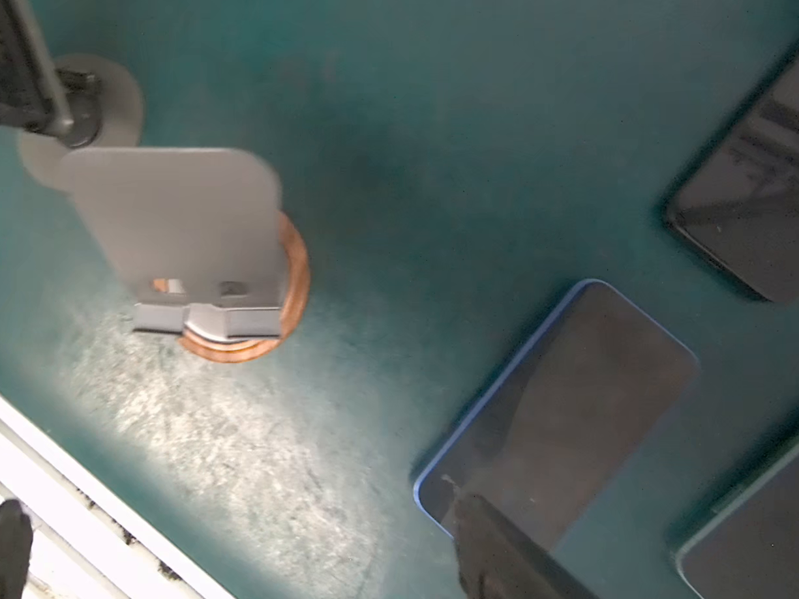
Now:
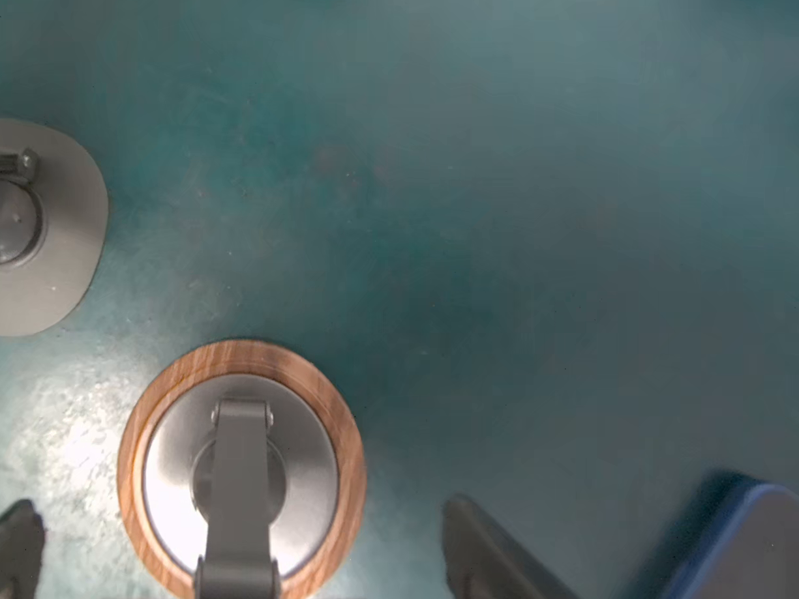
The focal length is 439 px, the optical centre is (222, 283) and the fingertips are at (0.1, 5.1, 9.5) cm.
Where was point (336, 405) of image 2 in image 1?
[290, 232]
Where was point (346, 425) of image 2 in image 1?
[295, 244]
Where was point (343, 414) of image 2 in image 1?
[294, 238]
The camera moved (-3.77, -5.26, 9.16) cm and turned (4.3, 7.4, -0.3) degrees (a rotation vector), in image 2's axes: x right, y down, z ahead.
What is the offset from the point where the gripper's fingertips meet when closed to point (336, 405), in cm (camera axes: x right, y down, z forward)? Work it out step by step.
Same point in image 1: (290, 232)
Lens distortion: small, but non-square pixels can throw off triangulation
Depth ~ 16.7 cm
Right of the camera ~ 4.3 cm
Down from the camera ~ 4.3 cm
Offset = (right, down, depth) - fingertips = (4.3, 4.3, 16.7) - (0.1, 5.1, 9.5) = (4.2, -0.8, 7.2) cm
Between the fingers? no
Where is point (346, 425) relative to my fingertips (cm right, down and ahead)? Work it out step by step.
Same point in image 1: (295, 244)
Lens distortion: small, but non-square pixels can throw off triangulation
Depth ~ 16.6 cm
Right of the camera ~ 4.7 cm
Down from the camera ~ 5.0 cm
Offset = (right, down, depth) - fingertips = (4.7, 5.0, 16.6) - (0.1, 5.1, 9.5) = (4.6, -0.1, 7.1) cm
Between the fingers? no
